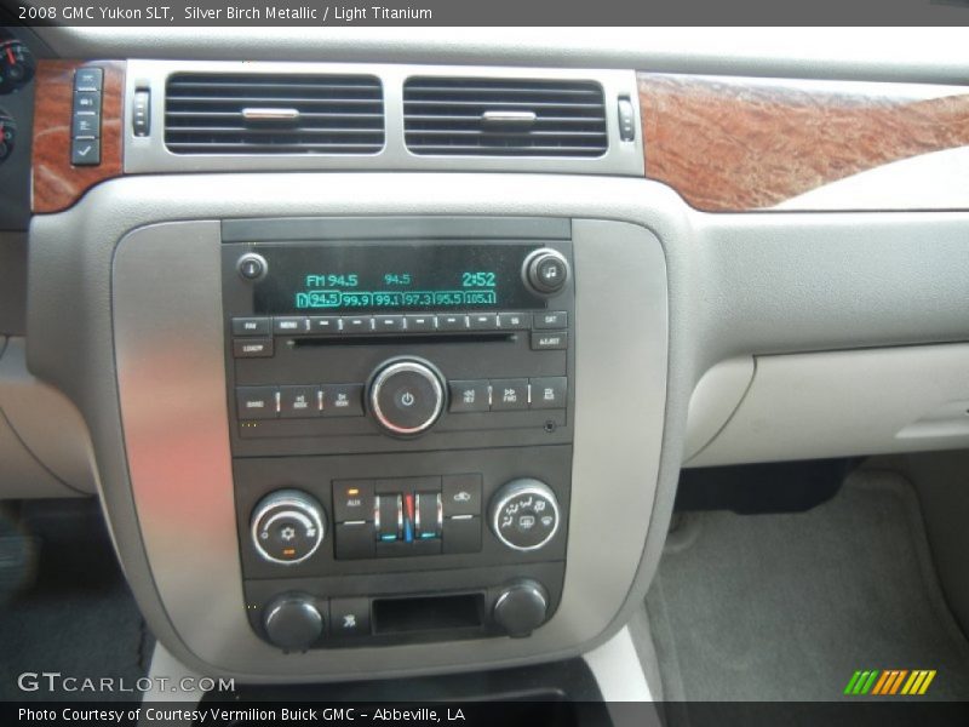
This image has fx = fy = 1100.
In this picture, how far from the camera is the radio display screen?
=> It's 0.651 m away.
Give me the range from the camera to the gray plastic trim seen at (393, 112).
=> Looks like 0.664 m.
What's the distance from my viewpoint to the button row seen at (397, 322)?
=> Maybe 0.652 m.
